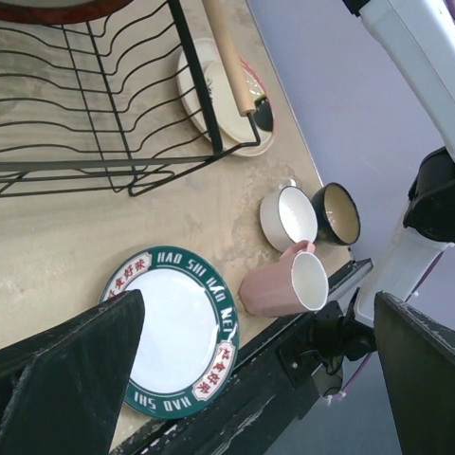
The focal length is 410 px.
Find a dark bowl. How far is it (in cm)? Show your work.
Position in the image: (332, 201)
Edges: (331, 183), (341, 244)
Size in pixels = √((341 - 331)² + (244 - 183)²) = 62 px
Physical size ≈ 12.0 cm
Depth = focal length · physical size / size in pixels = 410 · 12.0 / 62 = 79.4 cm
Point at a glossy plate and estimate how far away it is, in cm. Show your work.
Position in the image: (187, 353)
Edges: (153, 247), (195, 413)
Size in pixels = √((195 - 153)² + (413 - 247)²) = 171 px
Physical size ≈ 20.0 cm
Depth = focal length · physical size / size in pixels = 410 · 20.0 / 171 = 48.0 cm
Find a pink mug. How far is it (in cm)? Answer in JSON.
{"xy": [284, 288], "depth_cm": 54.0}
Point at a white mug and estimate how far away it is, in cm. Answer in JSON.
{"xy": [287, 209], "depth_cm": 68.0}
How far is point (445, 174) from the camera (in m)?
0.404
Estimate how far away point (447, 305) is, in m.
0.856
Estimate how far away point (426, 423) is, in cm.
9.6
